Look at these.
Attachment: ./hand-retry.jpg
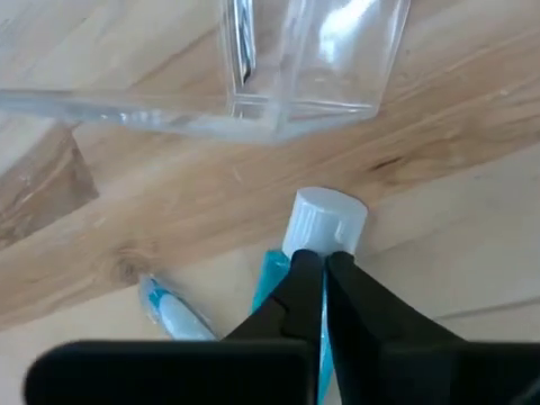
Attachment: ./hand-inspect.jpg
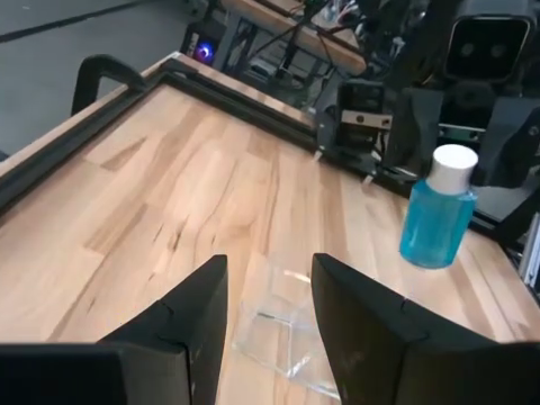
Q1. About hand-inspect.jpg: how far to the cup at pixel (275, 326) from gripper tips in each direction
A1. 0.022m to the right, 0.172m down, 0.192m forward

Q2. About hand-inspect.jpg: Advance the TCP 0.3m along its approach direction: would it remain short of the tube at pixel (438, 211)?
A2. Nope

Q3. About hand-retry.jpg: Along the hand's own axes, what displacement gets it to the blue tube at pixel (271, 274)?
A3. 0.016m to the left, 0.010m down, 0.012m forward

